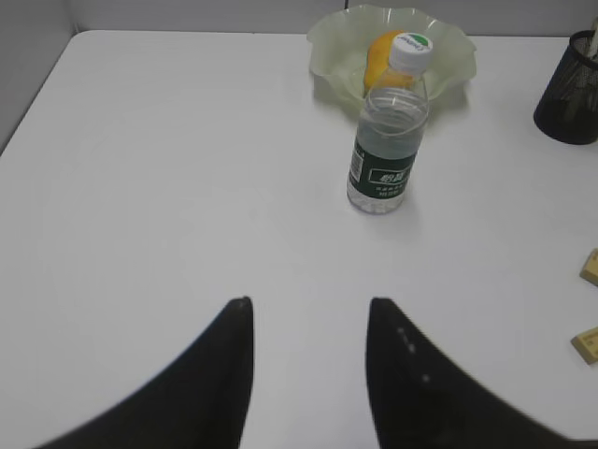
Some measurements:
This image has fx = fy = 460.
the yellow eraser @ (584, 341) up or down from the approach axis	down
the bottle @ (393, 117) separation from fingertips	28.4 cm
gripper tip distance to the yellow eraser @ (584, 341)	33.5 cm
